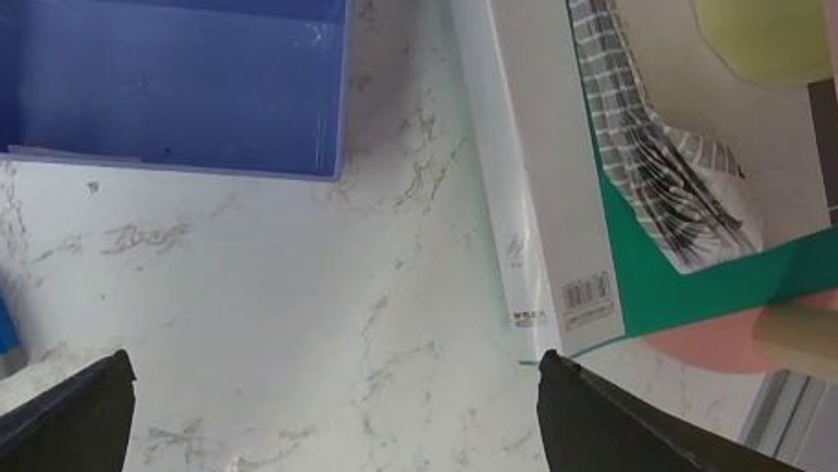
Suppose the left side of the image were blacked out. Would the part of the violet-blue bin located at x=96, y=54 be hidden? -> yes
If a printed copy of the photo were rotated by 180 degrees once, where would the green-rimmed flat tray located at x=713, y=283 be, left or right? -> left
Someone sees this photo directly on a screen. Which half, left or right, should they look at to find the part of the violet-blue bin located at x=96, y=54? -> left
